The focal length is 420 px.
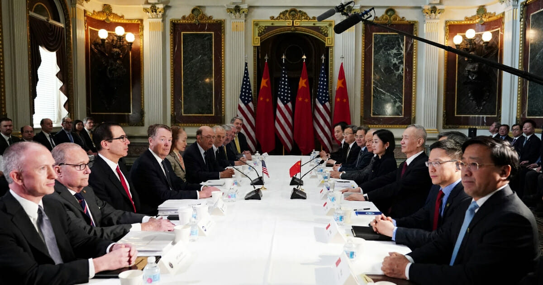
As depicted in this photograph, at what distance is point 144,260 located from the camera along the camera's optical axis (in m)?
2.02

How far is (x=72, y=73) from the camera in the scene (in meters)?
8.42

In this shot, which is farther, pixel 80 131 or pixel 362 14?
pixel 80 131

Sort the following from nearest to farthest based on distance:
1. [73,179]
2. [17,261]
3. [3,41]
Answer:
[17,261] → [73,179] → [3,41]

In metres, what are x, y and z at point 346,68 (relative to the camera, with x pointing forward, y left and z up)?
(9.32, -1.67, 1.65)

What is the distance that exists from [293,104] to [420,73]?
3095mm

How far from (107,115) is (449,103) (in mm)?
7559

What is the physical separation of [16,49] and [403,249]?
6783 millimetres

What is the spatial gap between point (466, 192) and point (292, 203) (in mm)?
1680

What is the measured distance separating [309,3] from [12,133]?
6267 mm

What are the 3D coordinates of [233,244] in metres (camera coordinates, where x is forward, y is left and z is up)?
(2.27, 0.20, -0.55)

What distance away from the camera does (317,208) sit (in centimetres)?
317

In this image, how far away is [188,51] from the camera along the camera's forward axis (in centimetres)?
933

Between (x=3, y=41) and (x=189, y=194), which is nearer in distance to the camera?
(x=189, y=194)

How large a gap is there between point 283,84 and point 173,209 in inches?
256

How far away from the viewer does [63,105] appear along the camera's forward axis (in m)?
8.40

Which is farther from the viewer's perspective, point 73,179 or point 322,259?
point 73,179

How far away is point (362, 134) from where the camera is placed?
234 inches

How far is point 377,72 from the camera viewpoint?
367 inches

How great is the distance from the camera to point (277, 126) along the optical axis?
9352 mm

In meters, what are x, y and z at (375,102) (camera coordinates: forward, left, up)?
(9.40, -2.33, 0.90)

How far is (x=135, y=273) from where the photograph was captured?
5.23ft

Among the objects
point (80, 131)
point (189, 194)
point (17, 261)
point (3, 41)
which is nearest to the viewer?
point (17, 261)
